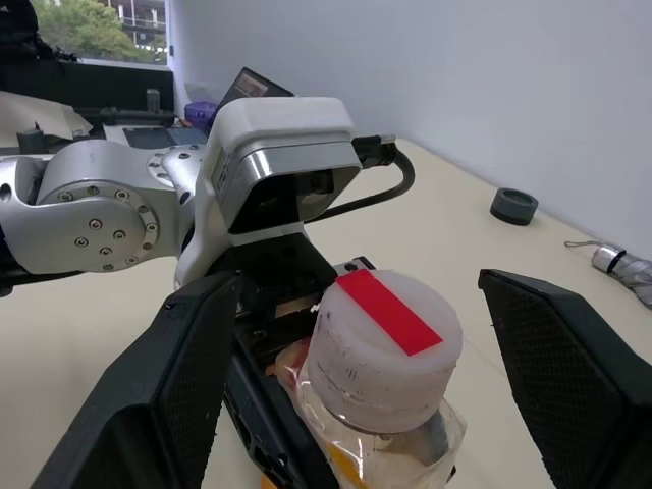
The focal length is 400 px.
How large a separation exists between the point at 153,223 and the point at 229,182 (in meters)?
0.096

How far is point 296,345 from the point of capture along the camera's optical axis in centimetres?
15.2

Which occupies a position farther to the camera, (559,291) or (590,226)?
(590,226)

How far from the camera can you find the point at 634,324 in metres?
0.437

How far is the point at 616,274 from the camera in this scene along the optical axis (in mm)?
507

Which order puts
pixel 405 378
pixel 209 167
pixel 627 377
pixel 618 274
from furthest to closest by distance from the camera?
pixel 618 274
pixel 209 167
pixel 405 378
pixel 627 377

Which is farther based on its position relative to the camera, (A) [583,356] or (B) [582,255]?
(B) [582,255]

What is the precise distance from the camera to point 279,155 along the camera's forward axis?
0.383 ft

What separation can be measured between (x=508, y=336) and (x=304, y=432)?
2.63 inches

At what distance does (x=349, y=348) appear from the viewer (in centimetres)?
10.2

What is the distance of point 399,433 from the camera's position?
0.113 meters

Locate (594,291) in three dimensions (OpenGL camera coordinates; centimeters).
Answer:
(33.3, -5.7, -48.1)

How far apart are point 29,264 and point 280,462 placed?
6.06 inches

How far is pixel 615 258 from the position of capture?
50.4 cm

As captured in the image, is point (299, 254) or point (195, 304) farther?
point (299, 254)

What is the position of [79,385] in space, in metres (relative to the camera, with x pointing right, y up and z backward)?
(-0.165, -0.098, -0.276)

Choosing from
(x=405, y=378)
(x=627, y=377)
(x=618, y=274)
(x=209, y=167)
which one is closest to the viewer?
(x=627, y=377)

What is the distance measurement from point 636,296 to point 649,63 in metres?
0.300

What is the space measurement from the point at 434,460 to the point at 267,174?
9.5 centimetres

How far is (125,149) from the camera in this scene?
0.688 ft

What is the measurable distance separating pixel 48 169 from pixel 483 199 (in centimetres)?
62.6

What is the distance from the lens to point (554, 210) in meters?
0.646

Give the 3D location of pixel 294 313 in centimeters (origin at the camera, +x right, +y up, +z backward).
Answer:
(-1.0, -2.8, -16.3)
